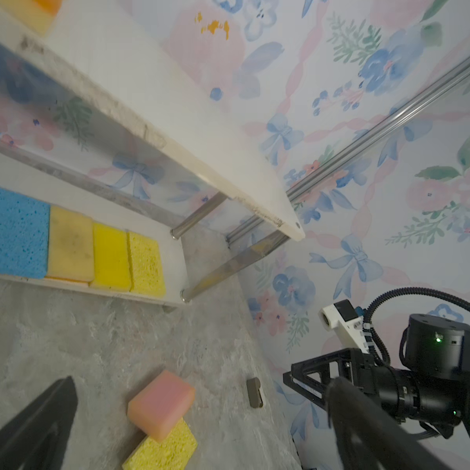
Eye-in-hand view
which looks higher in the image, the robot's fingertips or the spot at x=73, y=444 The robot's fingertips are higher in the image.
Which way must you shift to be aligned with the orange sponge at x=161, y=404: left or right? Left.
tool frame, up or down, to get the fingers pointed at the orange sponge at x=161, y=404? In the tool frame, the vertical direction toward the orange sponge at x=161, y=404 is down.
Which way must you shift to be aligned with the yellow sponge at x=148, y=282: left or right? Left.
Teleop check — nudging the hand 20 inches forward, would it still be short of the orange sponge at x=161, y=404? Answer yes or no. No.
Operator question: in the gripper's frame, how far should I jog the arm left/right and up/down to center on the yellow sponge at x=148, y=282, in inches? Shift 3.8 inches to the left and 8.2 inches down.
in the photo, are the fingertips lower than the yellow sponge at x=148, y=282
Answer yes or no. Yes.
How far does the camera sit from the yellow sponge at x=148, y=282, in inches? I'd estimate 20.0 inches.
